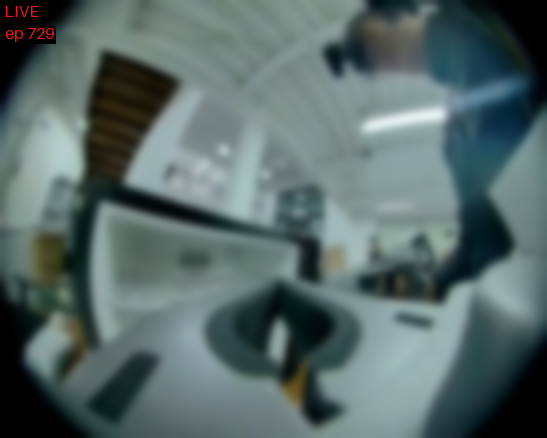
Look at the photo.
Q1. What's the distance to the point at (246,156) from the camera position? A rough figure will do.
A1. The point at (246,156) lies at roughly 120 centimeters from the camera.

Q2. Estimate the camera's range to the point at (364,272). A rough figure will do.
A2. The camera sees the point at (364,272) at a depth of 14 centimeters.

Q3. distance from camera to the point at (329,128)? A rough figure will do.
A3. The point at (329,128) lies at roughly 163 centimeters from the camera.

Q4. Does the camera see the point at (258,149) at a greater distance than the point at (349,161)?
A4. no

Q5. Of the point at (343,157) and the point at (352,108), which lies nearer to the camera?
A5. Of the point at (343,157) and the point at (352,108), the lower depth value goes to the point at (352,108).

